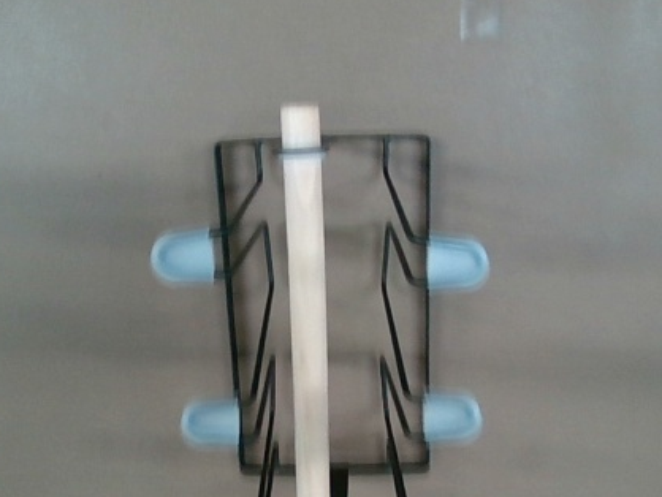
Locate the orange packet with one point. I can't answer that: there isn't an orange packet in the photo.
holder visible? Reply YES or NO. YES
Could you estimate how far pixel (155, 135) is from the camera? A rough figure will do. Approx. 38 centimetres
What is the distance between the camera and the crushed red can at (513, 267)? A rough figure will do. I can't spot any crushed red can.
